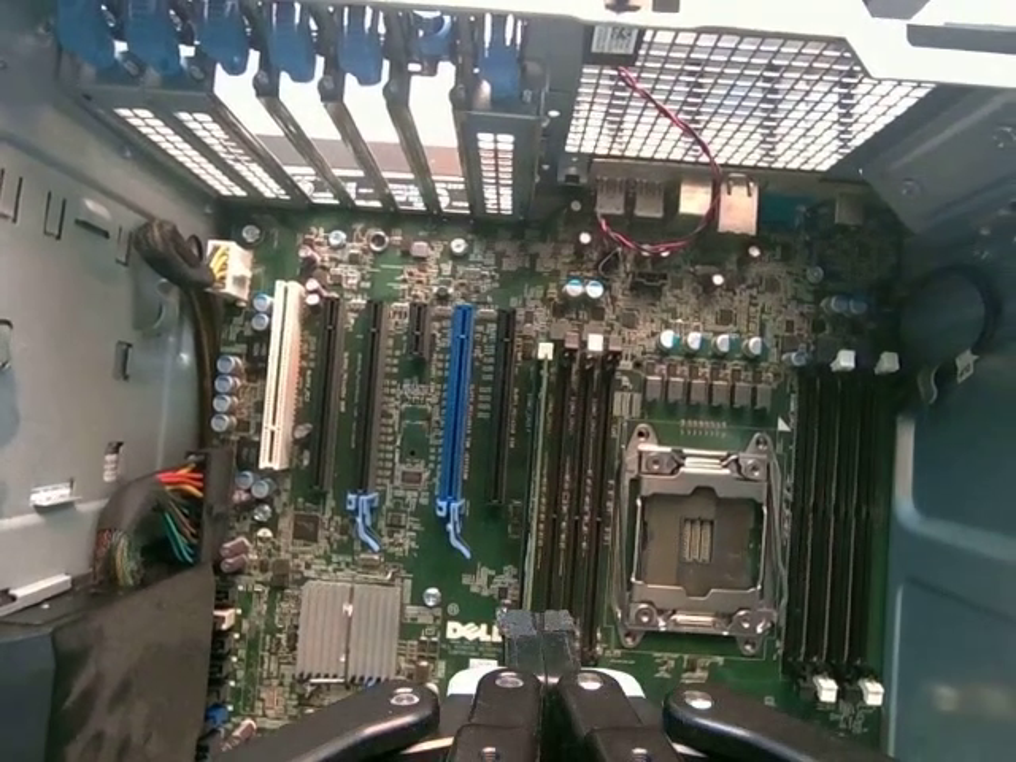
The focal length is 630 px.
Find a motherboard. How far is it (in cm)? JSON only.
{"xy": [484, 421], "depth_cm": 29.6}
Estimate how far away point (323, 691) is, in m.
0.289
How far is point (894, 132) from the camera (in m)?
0.223
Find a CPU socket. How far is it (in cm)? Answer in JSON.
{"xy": [696, 527], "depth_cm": 29.1}
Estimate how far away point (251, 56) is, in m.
0.188
